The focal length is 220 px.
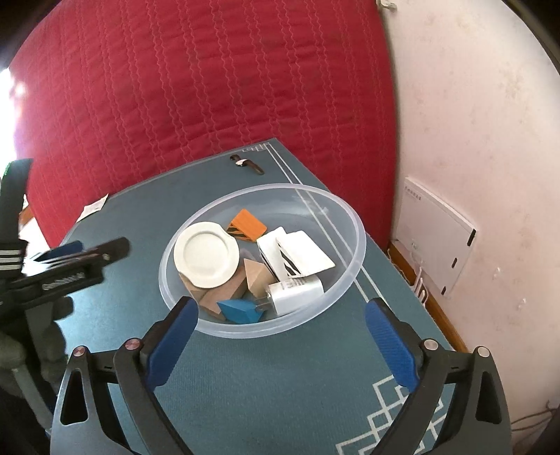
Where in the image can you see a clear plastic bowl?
(354, 241)

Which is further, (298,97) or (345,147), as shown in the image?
(345,147)

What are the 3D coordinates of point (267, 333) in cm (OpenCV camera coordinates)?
(-0.9, 7.0, 14.6)

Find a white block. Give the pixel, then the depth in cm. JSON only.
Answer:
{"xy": [298, 255], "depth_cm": 18.9}

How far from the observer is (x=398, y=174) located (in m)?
0.834

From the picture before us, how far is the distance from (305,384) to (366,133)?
0.811m

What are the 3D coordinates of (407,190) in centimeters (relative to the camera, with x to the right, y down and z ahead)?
(53.9, -19.7, 78.6)

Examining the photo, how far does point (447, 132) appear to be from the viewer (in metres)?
0.478

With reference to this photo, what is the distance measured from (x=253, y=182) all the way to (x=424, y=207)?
0.685 metres

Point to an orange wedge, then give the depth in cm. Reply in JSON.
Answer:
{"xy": [249, 225], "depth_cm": 27.7}

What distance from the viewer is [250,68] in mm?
508

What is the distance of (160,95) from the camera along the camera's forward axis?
490 millimetres

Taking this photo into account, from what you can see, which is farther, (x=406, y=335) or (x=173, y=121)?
(x=173, y=121)

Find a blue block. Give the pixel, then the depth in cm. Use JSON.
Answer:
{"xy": [240, 312], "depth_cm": 17.2}

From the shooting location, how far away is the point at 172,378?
148 millimetres

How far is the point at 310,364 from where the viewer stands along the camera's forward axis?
0.490 feet

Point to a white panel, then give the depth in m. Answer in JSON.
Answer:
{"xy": [438, 234], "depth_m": 0.663}

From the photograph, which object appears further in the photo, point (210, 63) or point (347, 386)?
point (210, 63)

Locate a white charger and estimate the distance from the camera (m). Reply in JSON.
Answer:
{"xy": [298, 292], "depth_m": 0.175}

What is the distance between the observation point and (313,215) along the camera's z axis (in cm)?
29.3

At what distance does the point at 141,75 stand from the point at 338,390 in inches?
33.07

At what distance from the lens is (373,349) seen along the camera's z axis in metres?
0.148

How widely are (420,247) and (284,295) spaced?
860mm
